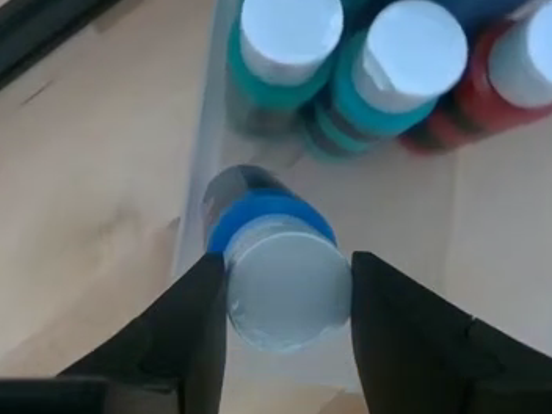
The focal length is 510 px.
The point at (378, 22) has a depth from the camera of 13.5cm.
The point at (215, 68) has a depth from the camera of 23.0cm.
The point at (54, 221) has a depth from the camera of 22.0cm.
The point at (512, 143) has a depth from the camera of 24.3cm.
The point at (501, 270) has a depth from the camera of 24.0cm.
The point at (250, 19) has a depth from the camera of 13.7cm.
